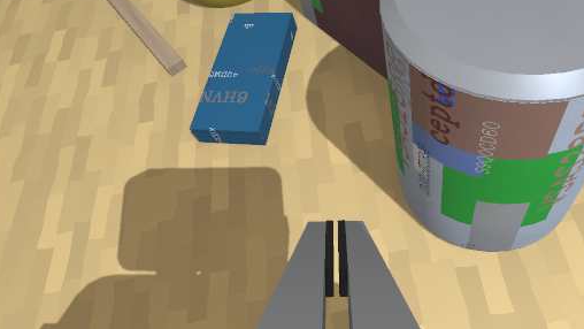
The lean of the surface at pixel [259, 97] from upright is 89 degrees.
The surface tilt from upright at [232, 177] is 90 degrees.
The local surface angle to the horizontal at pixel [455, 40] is 0 degrees.
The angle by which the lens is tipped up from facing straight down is 33 degrees.
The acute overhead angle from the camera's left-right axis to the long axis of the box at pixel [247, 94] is 78 degrees.
